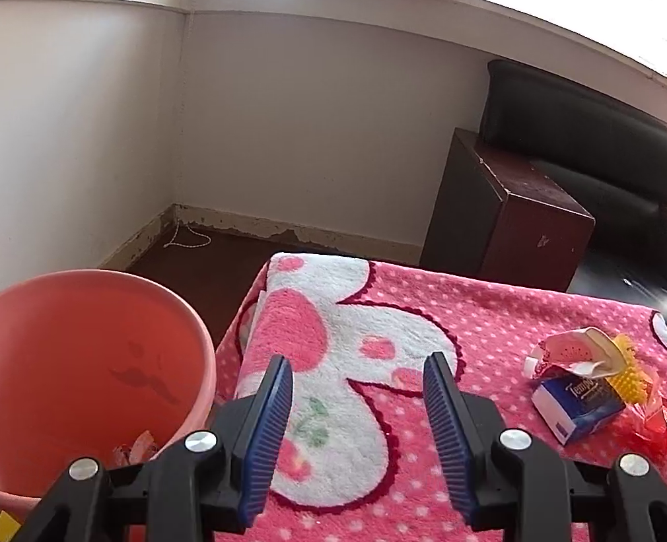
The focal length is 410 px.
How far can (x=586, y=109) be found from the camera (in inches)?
39.56

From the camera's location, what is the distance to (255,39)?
3.819ft

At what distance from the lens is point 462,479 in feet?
0.24

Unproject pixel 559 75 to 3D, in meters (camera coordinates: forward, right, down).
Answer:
(1.068, 0.725, -0.639)

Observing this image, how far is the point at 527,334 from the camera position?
0.39 meters

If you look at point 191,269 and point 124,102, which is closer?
point 124,102

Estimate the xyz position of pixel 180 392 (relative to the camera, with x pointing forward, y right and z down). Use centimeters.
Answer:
(33.8, -13.8, 10.9)

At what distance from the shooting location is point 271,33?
1.15 m

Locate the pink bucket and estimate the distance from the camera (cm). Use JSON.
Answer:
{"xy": [67, 377], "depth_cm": 32.5}

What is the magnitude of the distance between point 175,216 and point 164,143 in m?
0.30

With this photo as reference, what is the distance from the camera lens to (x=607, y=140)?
100.9 centimetres

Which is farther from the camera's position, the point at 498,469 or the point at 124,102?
the point at 124,102

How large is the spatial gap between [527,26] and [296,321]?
4.001 ft

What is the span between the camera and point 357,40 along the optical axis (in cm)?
113.5

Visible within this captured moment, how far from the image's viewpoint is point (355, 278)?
411mm

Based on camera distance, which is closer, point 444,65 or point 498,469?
point 498,469

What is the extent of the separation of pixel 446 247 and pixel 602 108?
0.71 m

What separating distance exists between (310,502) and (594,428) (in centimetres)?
23.2
